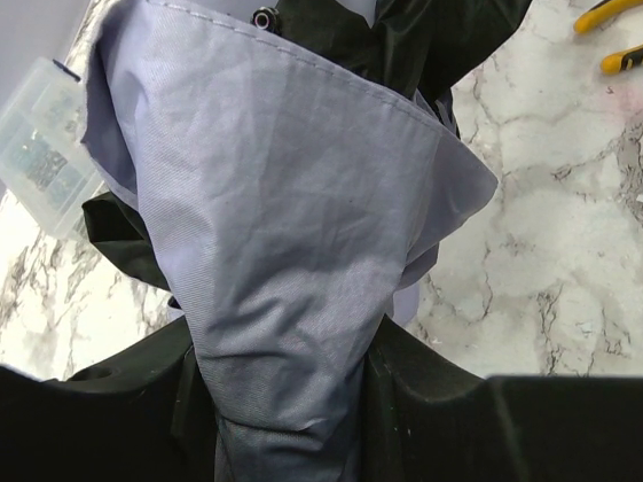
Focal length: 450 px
Estimate, in the real 3D scene, the distance from the spot at (x=242, y=245) to the spot at (x=193, y=236). Measure in cm. Digits only.
0.8
What depth does the camera see the spot at (x=242, y=245) at in cm? Digits only.
7.2
What depth does the camera see the spot at (x=114, y=82) at in cm? Digits only.
6.8
Distance of the spot at (x=351, y=380) from the lens in cm? Digits only.
8.5
Need depth of the spot at (x=219, y=354) from the camera. Measure in cm. Digits only.
7.8
Does the spot at (x=193, y=236) lie beyond 4.2 cm of the camera? (yes/no)
yes
Which of the two, the spot at (x=159, y=219) or the spot at (x=32, y=270), is further from the camera?
spot at (x=32, y=270)
What is the distance between the spot at (x=114, y=82) and the spot at (x=351, y=380), measured point to point in cm? Digits only.
6.5
